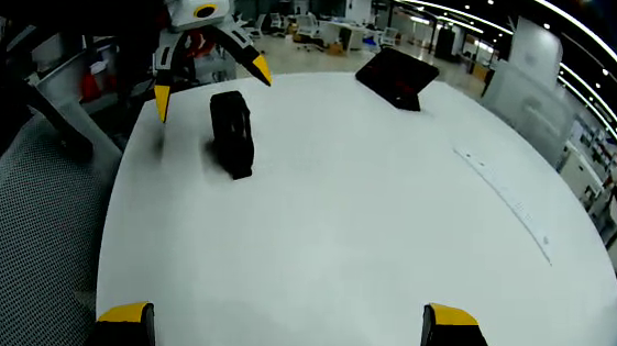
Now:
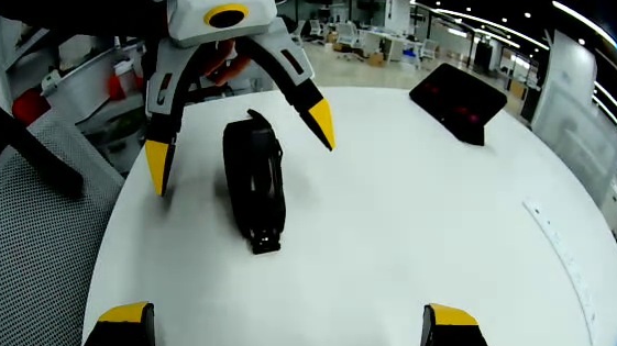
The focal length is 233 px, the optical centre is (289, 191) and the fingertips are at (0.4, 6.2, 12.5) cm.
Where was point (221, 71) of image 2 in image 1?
[196, 52]
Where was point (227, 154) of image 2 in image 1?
[213, 110]
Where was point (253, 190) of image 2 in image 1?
[233, 131]
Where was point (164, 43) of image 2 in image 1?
[163, 30]
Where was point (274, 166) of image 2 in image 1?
[245, 118]
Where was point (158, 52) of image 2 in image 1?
[160, 36]
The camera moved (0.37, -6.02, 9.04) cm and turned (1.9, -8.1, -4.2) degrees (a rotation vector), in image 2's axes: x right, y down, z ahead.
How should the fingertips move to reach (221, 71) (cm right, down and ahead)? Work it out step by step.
In image 1: (196, 52)
Lens distortion: too large to triangulate
Estimated depth ≈ 19.9 cm
Right of the camera ≈ -6.7 cm
Down from the camera ≈ -11.7 cm
From the fingertips = (right, down, depth) − fingertips = (-6.7, -11.7, 19.9) − (0.4, 6.2, 12.5) = (-7.1, -17.9, 7.4) cm
Between the fingers? no
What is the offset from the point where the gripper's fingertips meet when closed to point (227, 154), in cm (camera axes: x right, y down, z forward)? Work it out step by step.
In image 1: (213, 110)
Lens distortion: too large to triangulate
Estimated depth ≈ 18.8 cm
Right of the camera ≈ -5.2 cm
Down from the camera ≈ -3.1 cm
From the fingertips = (right, down, depth) − fingertips = (-5.2, -3.1, 18.8) − (0.4, 6.2, 12.5) = (-5.6, -9.3, 6.3) cm
Between the fingers? no
